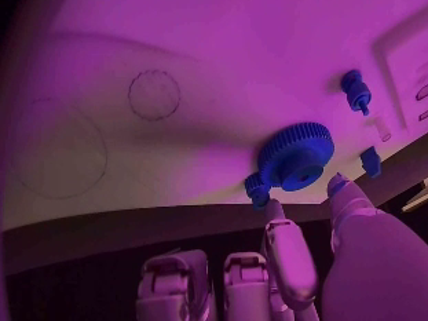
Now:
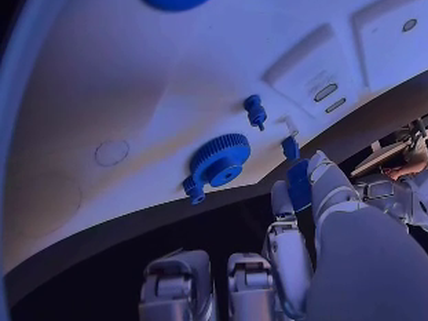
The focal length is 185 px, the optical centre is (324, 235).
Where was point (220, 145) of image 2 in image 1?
[301, 134]
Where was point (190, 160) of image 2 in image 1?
[260, 148]
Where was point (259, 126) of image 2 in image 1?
[362, 108]
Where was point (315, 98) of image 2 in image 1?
[418, 95]
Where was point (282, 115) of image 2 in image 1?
[373, 114]
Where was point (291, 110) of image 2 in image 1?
[385, 109]
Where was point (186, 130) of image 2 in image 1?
[264, 96]
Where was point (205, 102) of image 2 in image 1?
[299, 57]
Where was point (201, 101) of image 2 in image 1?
[295, 52]
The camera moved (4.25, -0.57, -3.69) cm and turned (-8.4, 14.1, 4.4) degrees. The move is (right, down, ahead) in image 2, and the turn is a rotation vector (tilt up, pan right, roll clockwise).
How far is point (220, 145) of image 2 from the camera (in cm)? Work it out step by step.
Match in image 1: (301, 134)
Lens distortion: too large to triangulate
Depth ~ 13.3 cm
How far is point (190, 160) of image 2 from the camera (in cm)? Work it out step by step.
Match in image 1: (260, 148)
Lens distortion: too large to triangulate
Depth ~ 13.3 cm
